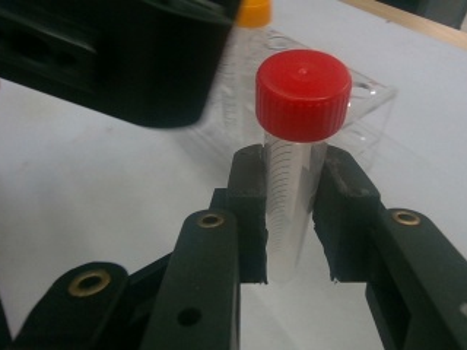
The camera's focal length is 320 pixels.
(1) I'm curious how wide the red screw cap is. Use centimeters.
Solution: 1.8 cm
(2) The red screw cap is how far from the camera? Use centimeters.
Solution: 6.4 cm
